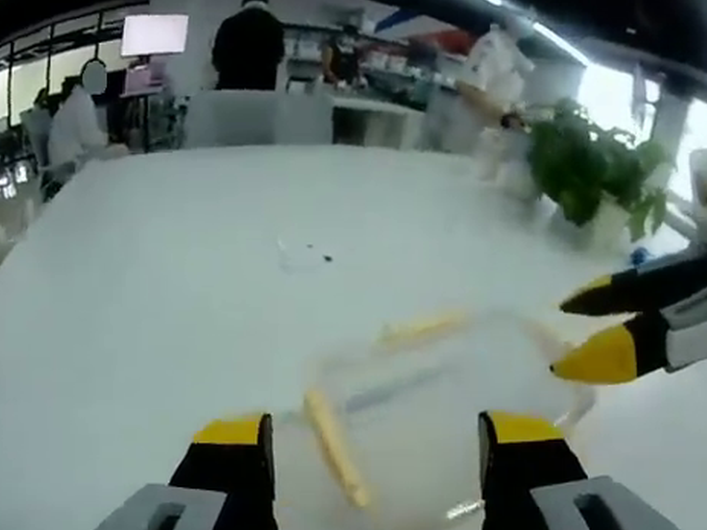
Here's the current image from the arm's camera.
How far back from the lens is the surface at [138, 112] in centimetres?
About 231.4 cm.
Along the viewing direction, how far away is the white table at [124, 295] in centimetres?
About 27.8 cm.
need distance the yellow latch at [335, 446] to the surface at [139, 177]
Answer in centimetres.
About 66.4 cm.
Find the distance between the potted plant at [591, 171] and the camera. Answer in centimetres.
About 47.8 cm.
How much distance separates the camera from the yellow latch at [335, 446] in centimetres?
About 18.0 cm.
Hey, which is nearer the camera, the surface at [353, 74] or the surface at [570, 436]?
The surface at [570, 436].
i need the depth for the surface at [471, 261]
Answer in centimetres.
About 43.1 cm.
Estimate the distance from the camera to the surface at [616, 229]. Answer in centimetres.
About 49.8 cm.
